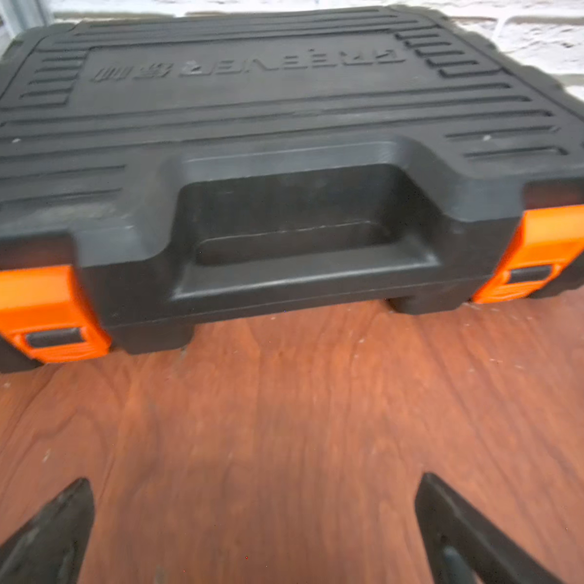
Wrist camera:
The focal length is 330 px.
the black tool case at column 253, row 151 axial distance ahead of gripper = 10.3 cm
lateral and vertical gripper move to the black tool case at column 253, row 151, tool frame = 0.2 cm left and 7.7 cm up
